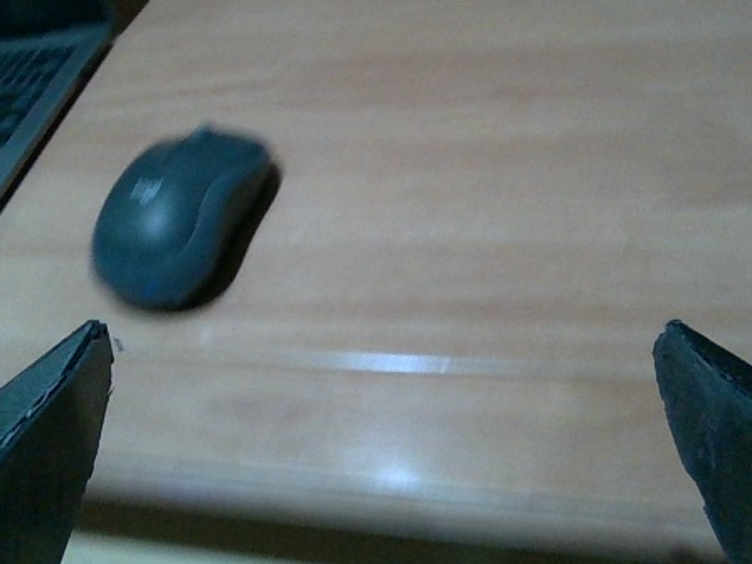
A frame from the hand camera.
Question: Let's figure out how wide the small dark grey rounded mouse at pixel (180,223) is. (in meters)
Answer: 0.054m

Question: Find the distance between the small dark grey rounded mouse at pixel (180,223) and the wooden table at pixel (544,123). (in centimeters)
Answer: 17.9cm

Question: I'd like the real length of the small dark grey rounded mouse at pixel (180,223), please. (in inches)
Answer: 3.4in

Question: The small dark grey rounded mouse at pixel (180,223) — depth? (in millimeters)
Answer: 256mm

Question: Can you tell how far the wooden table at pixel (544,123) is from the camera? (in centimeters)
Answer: 32.1cm

